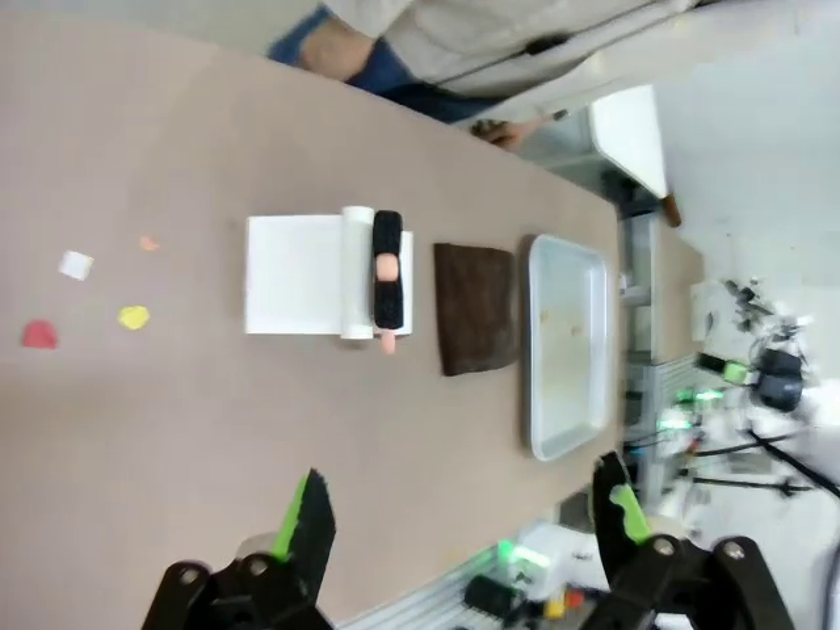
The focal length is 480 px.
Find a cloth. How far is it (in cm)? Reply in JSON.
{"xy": [386, 78], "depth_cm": 61.5}
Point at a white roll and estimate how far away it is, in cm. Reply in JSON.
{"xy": [357, 217], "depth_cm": 37.4}
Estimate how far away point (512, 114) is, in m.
0.734
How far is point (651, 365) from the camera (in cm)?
183.8
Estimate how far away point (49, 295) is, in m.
0.271
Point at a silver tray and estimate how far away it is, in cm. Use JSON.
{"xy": [570, 390], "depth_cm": 81.9}
